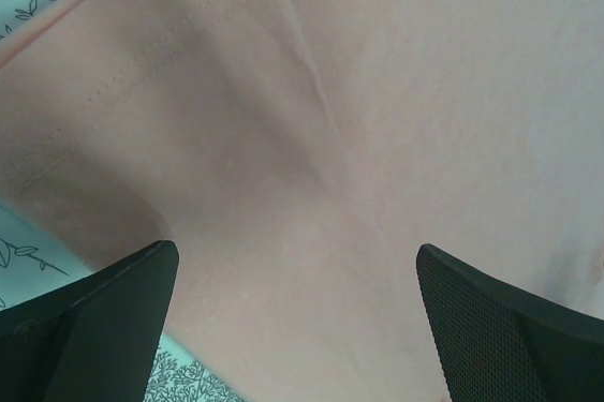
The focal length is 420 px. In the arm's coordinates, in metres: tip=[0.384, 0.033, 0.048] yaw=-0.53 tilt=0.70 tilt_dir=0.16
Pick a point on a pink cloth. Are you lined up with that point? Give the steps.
Pink cloth: pixel (304, 112)
Spot straight below the gripper: (248, 213)
Error right in the picture ~ 0.026 m
Error up in the picture ~ 0.040 m
Picture right, in the arm's axes = (cos(yaw), sin(yaw)) = (cos(-0.53), sin(-0.53)) = (0.863, -0.506)
Picture up, in the arm's axes = (-sin(yaw), cos(yaw)) = (0.506, 0.863)
Move = error right * picture right + error up * picture up = 0.026 * (0.863, -0.506) + 0.040 * (0.506, 0.863) = (0.043, 0.021) m
Target = tip + move = (0.384, 0.033) + (0.043, 0.021) = (0.427, 0.054) m
Distance to move = sqrt(0.043**2 + 0.021**2) = 0.048 m
Lined up (within 0.02 m)? 0.048 >= 0.02, so no
